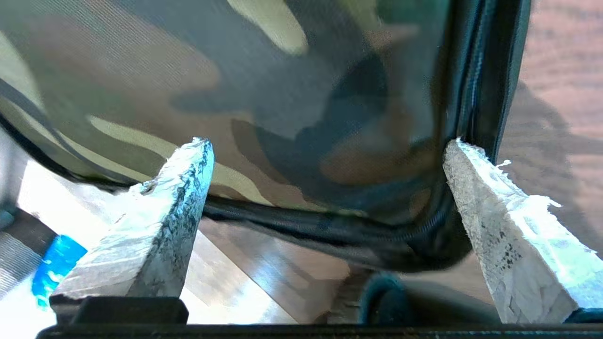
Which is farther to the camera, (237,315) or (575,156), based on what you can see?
(237,315)

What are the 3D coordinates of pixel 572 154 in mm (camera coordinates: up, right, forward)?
(15, 214, 241)

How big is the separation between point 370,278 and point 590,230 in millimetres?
256

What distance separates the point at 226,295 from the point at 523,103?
0.910 meters

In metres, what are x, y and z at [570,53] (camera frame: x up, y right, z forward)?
(0.079, 0.177, 0.200)

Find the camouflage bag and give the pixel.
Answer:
(236, 70)

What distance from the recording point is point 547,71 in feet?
0.696

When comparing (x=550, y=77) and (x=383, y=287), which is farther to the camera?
(x=383, y=287)

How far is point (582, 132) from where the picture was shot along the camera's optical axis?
0.227m

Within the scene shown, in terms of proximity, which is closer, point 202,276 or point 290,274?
point 290,274

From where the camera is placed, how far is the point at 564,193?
0.869ft

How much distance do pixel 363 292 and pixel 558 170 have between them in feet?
0.889

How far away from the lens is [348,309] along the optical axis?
412 mm

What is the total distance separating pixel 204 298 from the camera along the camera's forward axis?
1079 millimetres

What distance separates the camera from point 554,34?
198 millimetres

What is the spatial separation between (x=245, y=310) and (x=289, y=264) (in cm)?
45.0

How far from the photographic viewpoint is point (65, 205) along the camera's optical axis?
107.2 centimetres

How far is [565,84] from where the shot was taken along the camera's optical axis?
212 mm
